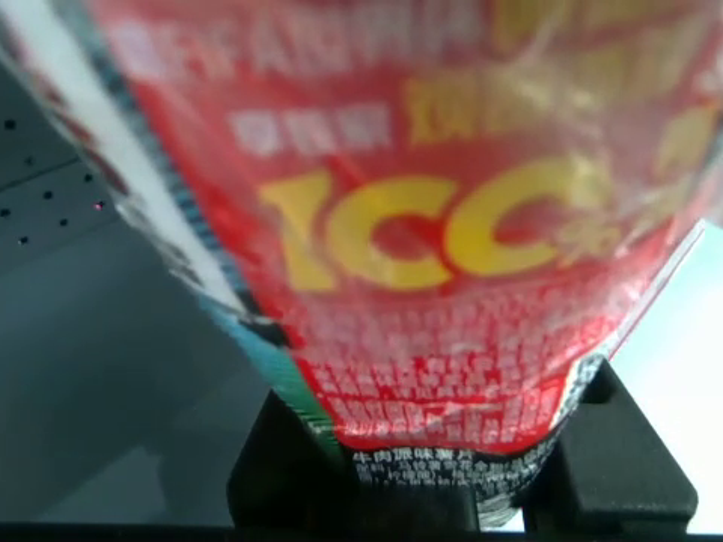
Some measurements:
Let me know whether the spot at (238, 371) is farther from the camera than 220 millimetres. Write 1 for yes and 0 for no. 1
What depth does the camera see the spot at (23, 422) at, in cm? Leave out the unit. 28.1
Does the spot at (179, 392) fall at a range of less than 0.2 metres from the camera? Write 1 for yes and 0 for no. 0
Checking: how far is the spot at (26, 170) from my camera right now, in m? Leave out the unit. 0.303
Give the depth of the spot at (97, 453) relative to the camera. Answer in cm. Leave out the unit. 27.3
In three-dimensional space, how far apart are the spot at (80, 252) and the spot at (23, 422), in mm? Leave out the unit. 121
